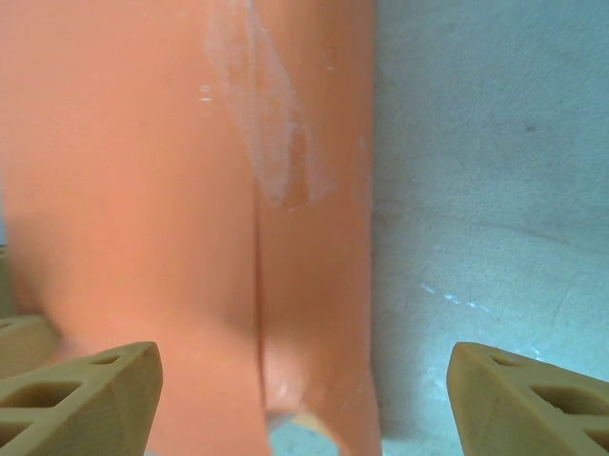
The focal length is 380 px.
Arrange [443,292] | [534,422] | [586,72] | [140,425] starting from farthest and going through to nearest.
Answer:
[443,292]
[586,72]
[140,425]
[534,422]

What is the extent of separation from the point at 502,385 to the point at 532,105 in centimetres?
9.7

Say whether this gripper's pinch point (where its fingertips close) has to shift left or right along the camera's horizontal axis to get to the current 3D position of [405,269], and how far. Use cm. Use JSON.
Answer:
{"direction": "right", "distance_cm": 4.2}

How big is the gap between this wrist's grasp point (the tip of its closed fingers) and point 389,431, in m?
0.100

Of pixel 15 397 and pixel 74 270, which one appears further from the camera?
pixel 74 270

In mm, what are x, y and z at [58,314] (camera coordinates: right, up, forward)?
(-107, -39, 163)

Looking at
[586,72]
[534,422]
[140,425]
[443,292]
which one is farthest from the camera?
[443,292]

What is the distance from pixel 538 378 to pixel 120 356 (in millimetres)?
87

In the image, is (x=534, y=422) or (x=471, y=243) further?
(x=471, y=243)

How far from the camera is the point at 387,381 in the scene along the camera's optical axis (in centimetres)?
16.3

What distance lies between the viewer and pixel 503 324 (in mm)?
138

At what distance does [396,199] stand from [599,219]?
0.219ft

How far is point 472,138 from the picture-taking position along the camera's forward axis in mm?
135

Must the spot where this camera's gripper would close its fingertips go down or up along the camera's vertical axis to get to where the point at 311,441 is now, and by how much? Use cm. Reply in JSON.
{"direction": "down", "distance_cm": 7.4}

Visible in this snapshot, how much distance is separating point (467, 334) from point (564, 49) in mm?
104

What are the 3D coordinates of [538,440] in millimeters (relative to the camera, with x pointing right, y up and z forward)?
(38, -35, 60)

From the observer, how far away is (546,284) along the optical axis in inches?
5.10

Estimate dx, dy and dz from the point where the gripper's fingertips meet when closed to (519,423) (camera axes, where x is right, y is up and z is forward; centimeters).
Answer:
(3.7, -0.1, -2.8)

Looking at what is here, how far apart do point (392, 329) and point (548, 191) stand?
7.9 cm

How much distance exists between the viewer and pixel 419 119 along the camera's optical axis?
0.143m

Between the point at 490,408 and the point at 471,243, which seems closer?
the point at 490,408

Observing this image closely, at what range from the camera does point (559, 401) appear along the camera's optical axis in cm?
7.2

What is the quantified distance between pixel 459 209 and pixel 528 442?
0.298ft

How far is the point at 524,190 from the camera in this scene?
0.129m

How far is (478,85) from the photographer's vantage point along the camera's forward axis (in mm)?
132

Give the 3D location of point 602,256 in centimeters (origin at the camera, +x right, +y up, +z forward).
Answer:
(9.8, -1.0, 12.1)

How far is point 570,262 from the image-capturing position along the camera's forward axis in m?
0.125
